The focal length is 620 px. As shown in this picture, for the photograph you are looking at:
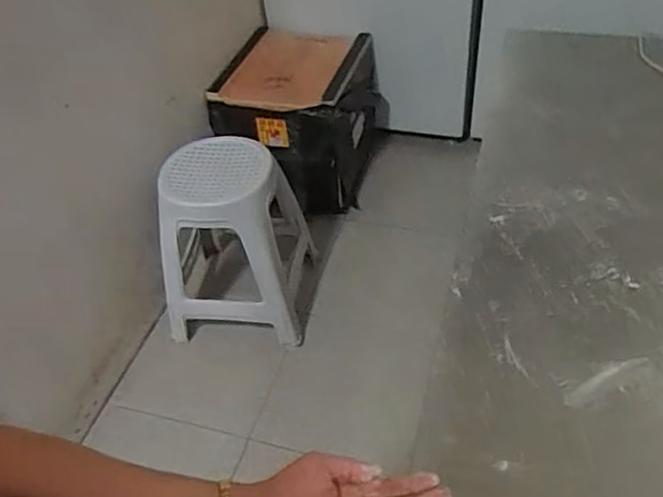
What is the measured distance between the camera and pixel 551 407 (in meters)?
0.603

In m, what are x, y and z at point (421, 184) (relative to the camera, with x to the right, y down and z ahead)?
(0.306, -0.219, 2.114)

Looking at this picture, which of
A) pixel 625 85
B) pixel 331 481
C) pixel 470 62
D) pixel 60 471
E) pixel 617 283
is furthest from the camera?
pixel 470 62

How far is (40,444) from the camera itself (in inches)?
16.09

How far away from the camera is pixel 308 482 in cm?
47.4

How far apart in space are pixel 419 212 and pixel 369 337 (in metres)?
0.661

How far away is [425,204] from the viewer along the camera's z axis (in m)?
2.108

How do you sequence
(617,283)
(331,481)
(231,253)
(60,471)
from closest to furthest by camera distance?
1. (60,471)
2. (331,481)
3. (617,283)
4. (231,253)

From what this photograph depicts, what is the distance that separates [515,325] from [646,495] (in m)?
0.199

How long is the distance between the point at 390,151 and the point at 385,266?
62.9 centimetres

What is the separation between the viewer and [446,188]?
2.079 meters

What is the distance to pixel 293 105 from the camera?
1.700 m

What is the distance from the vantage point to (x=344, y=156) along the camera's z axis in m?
1.848

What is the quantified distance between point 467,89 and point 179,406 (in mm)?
1347

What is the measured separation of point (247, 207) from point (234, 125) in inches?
19.36

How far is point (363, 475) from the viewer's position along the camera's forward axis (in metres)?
0.495

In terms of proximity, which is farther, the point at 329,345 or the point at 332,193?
the point at 332,193

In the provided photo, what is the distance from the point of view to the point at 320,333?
5.316 ft

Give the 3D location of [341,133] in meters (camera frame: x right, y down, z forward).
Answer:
(0.027, -0.329, 1.769)

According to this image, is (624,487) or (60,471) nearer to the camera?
(60,471)

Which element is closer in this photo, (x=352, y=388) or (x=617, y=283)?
(x=617, y=283)

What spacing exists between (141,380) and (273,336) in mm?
349

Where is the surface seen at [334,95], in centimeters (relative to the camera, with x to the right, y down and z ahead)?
(0.9, -41.9, 169.0)
